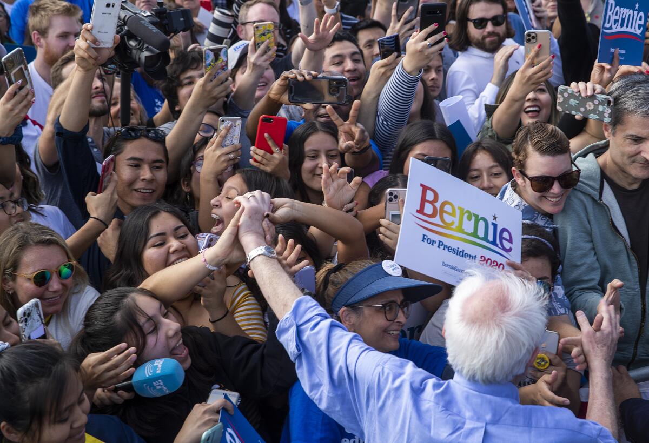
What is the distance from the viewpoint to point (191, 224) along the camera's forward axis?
4242mm

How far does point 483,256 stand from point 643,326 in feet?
3.62

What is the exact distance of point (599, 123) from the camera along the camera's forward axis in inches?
175

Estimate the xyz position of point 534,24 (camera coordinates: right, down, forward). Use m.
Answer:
(1.67, -1.57, 5.90)

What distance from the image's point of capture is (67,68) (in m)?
4.93

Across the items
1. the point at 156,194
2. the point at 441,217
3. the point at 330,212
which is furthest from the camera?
the point at 156,194

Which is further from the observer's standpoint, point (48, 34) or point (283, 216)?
point (48, 34)

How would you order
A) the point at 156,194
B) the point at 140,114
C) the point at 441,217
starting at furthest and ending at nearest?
the point at 140,114
the point at 156,194
the point at 441,217

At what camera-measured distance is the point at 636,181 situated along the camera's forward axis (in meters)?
3.58

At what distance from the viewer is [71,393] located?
2420 mm

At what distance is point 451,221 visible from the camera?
2865 millimetres

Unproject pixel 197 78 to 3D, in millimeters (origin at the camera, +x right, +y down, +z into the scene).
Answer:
(-909, -1021, 5285)

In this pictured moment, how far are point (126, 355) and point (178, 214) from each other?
116 centimetres

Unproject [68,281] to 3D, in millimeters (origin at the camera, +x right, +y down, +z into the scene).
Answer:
(-1161, 271, 3357)

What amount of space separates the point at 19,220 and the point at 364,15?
527 cm

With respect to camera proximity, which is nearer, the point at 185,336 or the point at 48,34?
the point at 185,336

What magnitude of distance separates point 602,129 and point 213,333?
2708mm

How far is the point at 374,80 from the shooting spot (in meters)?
5.00

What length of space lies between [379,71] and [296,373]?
9.28ft

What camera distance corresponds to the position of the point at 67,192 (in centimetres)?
447

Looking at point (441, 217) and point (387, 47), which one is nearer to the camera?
point (441, 217)

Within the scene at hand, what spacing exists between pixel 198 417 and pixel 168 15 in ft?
9.45

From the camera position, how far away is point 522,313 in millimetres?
2146
